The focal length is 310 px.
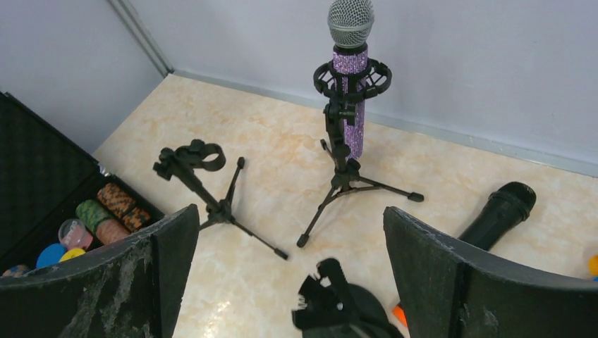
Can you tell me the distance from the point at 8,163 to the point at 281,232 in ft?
1.548

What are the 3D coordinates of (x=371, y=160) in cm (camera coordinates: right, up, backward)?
(12.2, 1.9, -51.8)

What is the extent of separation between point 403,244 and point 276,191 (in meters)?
0.410

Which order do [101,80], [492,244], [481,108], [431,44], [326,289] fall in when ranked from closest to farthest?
[326,289] < [492,244] < [431,44] < [481,108] < [101,80]

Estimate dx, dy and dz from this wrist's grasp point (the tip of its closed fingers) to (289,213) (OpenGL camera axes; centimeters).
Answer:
(-1.2, -4.9, -34.6)

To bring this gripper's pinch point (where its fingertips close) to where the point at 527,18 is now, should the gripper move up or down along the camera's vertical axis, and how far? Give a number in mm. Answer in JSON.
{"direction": "up", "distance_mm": 195}

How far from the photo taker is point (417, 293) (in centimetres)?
10.8

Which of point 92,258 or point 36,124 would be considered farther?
point 36,124

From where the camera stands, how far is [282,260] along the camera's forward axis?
17.93 inches

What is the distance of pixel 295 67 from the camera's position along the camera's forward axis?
0.596 metres

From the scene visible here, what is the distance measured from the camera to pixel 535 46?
363 millimetres

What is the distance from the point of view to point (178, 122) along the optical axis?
2.220ft

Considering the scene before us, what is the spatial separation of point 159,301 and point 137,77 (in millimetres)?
819

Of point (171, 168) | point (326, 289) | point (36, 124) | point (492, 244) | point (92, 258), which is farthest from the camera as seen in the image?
point (36, 124)

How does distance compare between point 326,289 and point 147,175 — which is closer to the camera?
point 326,289

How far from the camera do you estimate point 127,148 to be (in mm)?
668

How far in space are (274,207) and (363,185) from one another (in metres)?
0.150

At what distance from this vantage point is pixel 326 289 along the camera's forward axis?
0.675 ft

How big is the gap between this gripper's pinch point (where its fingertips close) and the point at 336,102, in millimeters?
222

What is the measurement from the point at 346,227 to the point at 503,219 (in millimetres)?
204

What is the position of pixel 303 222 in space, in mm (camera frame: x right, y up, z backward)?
(7, -82, -481)

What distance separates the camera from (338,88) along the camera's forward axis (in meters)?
0.370

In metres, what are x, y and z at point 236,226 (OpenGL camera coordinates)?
(-0.103, -0.091, -0.502)

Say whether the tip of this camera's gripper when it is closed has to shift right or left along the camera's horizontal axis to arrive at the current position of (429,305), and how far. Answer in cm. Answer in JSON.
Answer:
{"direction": "right", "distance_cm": 4.6}

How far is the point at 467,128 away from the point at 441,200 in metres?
0.147

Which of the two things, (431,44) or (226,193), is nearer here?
(431,44)

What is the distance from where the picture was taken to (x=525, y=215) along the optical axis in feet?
1.251
